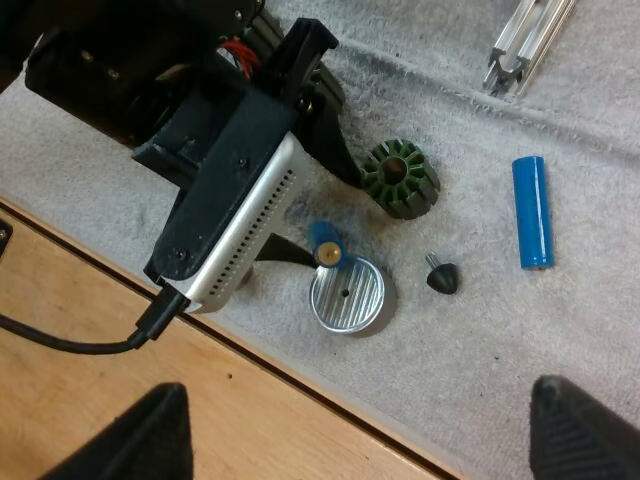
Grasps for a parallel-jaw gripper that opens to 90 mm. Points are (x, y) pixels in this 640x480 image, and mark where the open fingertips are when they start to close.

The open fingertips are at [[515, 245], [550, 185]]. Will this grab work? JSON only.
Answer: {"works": false, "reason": "too_narrow"}

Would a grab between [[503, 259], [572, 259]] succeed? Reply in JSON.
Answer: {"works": true}

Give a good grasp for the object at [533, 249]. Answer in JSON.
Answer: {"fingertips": [[497, 219], [569, 211]]}

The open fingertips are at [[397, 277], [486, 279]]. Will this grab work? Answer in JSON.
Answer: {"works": false, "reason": "blocked"}

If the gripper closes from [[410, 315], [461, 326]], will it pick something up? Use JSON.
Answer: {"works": false, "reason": "misses"}

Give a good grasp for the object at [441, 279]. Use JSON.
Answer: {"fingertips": [[426, 306], [465, 252]]}

